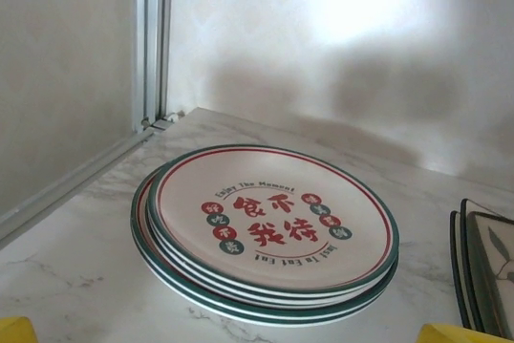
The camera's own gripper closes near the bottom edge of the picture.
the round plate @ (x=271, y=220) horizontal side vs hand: right
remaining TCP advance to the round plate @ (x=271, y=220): 176 mm
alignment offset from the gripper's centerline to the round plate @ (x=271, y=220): 33 mm right; 62 mm down
